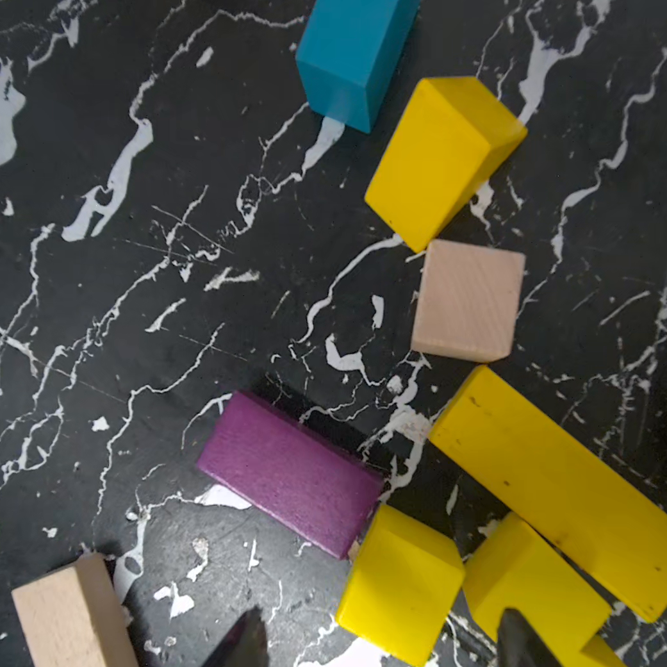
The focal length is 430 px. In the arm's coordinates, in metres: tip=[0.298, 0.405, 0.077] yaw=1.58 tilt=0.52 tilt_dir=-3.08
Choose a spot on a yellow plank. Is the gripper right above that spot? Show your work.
Yellow plank: at (408, 572)
Spot straight below the gripper: (389, 578)
Offset right in the image ≈ 0.006 m
Offset up in the image ≈ 0.001 m
Image right, in the arm's axes = (cos(yaw), sin(yaw)) = (cos(1.58), sin(1.58)) = (-0.009, 1.000)
Image up, in the arm's axes = (-sin(yaw), cos(yaw)) = (-1.000, -0.009)
Move = offset right × image right + offset up × image up = 0.006 × (-0.009, 1.000) + 0.001 × (-1.000, -0.009) = (-0.001, 0.006) m
New position = tip + move = (0.298, 0.405) + (-0.001, 0.006) = (0.297, 0.411) m
Length of the move = √((-0.001)² + 0.006²) = 0.006 m
Lined up (within 0.02 m)? 0.006 < 0.02, so yes
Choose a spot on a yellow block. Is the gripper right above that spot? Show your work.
Yellow block: at (459, 132)
Spot straight below the gripper: (389, 578)
Offset right in the image ≈ 0.020 m
Offset up in the image ≈ 0.123 m
Image right, in the arm's axes = (cos(yaw), sin(yaw)) = (cos(1.58), sin(1.58)) = (-0.009, 1.000)
Image up, in the arm's axes = (-sin(yaw), cos(yaw)) = (-1.000, -0.009)
Move = offset right × image right + offset up × image up = 0.020 × (-0.009, 1.000) + 0.123 × (-1.000, -0.009) = (-0.123, 0.019) m
New position = tip + move = (0.298, 0.405) + (-0.123, 0.019) = (0.175, 0.424) m
Length of the move = √((-0.123)² + 0.019²) = 0.124 m
Lined up (within 0.02 m)? 0.124 ≥ 0.02, so no
